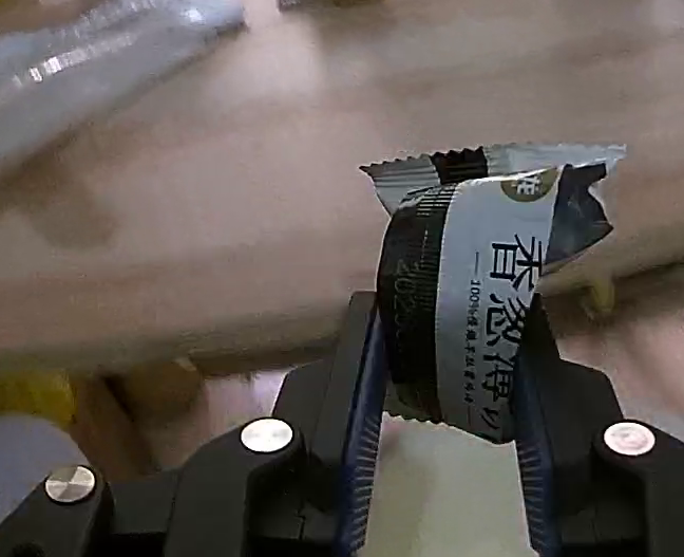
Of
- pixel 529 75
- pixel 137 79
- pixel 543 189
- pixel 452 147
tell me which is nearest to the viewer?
pixel 543 189

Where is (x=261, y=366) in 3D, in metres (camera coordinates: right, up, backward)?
(-0.142, -0.155, -1.129)

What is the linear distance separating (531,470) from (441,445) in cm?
25.3

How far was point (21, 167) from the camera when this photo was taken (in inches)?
11.73

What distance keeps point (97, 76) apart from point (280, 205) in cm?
16.0

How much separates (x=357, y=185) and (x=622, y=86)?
131mm

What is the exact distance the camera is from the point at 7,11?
21.06 inches

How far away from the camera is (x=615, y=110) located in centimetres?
24.9

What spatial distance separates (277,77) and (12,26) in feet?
1.07

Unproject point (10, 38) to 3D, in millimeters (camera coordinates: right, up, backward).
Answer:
(-256, 163, -419)

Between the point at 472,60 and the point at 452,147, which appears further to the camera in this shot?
the point at 472,60

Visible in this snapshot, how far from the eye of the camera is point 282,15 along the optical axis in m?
0.40

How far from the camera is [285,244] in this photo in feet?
0.74

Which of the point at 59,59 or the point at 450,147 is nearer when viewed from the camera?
the point at 450,147

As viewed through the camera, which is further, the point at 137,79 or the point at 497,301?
the point at 137,79

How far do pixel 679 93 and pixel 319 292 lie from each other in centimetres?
18.2

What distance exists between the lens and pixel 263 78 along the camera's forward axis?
0.33 m

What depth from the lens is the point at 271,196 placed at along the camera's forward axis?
9.75 inches

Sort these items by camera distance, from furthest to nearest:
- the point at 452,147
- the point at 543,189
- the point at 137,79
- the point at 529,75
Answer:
the point at 137,79
the point at 529,75
the point at 452,147
the point at 543,189

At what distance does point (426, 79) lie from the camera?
297 mm

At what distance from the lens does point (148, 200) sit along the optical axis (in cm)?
25.9

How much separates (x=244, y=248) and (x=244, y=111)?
0.10m

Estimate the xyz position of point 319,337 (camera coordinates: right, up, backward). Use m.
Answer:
(-0.007, -0.019, -0.208)
